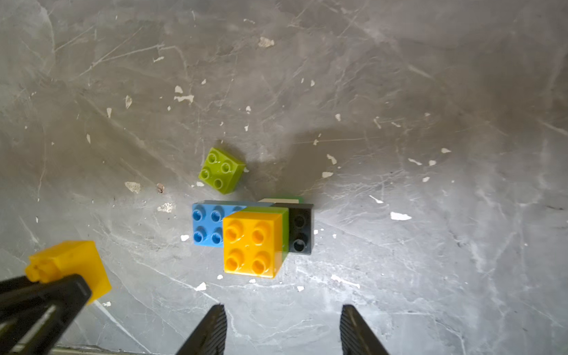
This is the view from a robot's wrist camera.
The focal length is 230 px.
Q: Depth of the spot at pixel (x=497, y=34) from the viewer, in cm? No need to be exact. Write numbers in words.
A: Eighteen centimetres.
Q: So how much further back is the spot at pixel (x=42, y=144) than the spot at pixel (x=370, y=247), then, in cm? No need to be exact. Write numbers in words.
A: Eight centimetres.
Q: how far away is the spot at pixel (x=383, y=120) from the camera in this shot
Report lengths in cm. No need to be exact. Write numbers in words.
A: Twenty centimetres.
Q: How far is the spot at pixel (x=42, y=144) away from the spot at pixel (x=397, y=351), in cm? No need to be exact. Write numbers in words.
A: Forty-seven centimetres.
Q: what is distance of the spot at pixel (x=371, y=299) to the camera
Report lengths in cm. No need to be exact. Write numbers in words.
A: Twenty-one centimetres.
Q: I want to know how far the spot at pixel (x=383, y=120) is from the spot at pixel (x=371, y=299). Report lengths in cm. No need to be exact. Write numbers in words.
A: Fifteen centimetres.
